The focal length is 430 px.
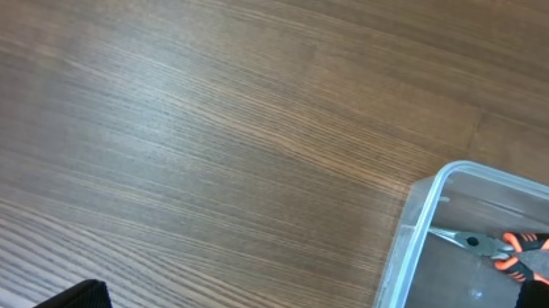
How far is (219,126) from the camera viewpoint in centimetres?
38.0

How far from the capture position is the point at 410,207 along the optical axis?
366 millimetres

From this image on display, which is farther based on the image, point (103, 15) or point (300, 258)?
point (103, 15)

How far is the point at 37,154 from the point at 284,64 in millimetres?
225

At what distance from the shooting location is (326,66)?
0.381m

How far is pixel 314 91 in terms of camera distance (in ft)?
1.245

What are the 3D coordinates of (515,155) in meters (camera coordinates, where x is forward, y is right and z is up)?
(0.367, 0.220, -0.001)

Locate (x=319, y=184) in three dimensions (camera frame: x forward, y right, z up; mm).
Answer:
(372, 41, -26)

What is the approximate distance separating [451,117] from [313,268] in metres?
0.183

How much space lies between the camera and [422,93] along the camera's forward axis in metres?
0.376

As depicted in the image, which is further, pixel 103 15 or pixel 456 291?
pixel 103 15

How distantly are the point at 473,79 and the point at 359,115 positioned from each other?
0.370 feet

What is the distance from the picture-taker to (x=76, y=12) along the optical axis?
15.53 inches

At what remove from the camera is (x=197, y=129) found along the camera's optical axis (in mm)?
380

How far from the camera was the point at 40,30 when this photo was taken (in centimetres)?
39.4

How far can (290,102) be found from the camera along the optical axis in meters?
0.379

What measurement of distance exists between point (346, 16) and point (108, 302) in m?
0.344

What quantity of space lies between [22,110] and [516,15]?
45.4cm

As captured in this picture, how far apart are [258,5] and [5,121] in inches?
9.42

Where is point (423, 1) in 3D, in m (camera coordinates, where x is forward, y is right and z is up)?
(0.384, 0.139, 0.142)
